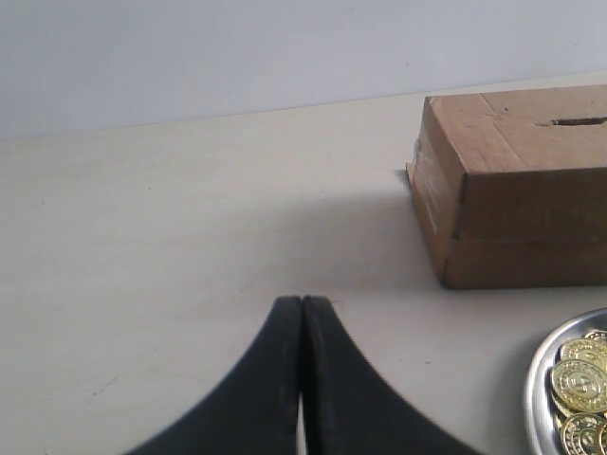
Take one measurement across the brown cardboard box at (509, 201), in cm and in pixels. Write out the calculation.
True size ≈ 16.2 cm
Edge pixels: (506, 92), (512, 286)
Size in the image = √((512 - 506)² + (286 - 92)²) = 194 px
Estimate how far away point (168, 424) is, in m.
0.293
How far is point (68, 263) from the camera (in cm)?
43.2
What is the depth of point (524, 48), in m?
0.667
